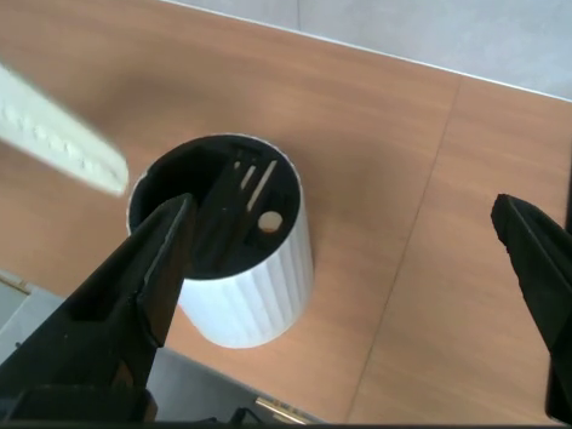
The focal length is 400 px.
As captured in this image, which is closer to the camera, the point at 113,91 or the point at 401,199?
the point at 401,199

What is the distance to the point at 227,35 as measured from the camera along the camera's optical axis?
0.758 m

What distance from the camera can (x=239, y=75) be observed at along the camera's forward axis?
74.0 centimetres

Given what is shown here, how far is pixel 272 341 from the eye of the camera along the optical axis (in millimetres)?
467

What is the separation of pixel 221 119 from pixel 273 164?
36.7 centimetres

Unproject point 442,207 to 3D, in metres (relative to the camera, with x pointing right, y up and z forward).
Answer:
(0.223, 0.009, 0.543)

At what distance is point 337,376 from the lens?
0.439 m

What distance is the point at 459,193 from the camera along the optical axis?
0.552 m

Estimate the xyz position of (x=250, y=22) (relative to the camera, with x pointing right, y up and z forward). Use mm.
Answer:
(-64, 354, 735)

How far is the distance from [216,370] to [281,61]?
1.749 feet

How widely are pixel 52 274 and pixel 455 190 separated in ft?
1.862

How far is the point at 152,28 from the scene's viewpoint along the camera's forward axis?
32.71 inches

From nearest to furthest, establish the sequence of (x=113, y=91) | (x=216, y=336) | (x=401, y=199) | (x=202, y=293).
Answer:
(x=202, y=293) → (x=216, y=336) → (x=401, y=199) → (x=113, y=91)

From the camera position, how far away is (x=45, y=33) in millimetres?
893

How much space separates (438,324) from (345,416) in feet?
0.497

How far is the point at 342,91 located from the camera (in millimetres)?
679

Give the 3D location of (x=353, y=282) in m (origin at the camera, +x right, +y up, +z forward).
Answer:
(0.086, -0.087, 0.497)

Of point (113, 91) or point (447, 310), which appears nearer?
point (447, 310)

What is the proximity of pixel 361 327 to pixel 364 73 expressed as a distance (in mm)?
429

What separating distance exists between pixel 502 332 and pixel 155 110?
2.098 ft

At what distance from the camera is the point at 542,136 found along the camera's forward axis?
1.897 feet

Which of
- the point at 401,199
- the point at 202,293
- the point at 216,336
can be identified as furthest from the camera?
the point at 401,199

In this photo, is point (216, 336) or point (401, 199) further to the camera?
point (401, 199)
